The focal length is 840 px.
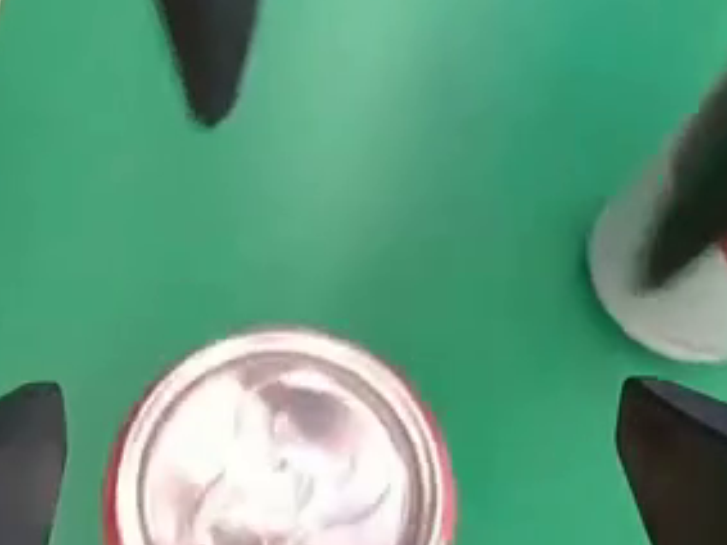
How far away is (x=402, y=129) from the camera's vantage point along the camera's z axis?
0.306m

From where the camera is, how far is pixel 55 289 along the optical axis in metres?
0.269

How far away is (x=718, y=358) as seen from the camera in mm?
272

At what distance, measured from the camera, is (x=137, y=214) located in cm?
28.2

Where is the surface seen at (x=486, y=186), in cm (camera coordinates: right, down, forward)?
(4.2, -3.0, 30.1)

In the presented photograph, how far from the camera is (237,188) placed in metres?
0.290

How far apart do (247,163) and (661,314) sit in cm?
14.4

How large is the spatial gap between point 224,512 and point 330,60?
221 mm

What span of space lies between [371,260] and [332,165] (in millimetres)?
38

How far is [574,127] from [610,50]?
0.126 feet

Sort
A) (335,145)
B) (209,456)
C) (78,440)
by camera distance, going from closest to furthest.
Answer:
(209,456)
(78,440)
(335,145)

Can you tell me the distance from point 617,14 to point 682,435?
26.8cm

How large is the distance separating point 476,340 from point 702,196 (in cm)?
15.5

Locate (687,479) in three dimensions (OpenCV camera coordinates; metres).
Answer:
(0.037, 0.024, 0.101)

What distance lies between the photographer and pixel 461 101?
0.313 meters

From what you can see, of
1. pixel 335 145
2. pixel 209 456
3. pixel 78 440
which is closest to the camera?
pixel 209 456

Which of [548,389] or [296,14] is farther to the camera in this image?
[296,14]

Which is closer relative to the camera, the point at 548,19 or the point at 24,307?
the point at 24,307

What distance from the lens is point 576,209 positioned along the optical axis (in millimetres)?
301

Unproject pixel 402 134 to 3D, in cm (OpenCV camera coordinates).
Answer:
(1.3, -4.9, 30.5)

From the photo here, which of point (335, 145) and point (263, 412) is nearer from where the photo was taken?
point (263, 412)

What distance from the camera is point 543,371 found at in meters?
0.278

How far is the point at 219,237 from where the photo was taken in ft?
0.928
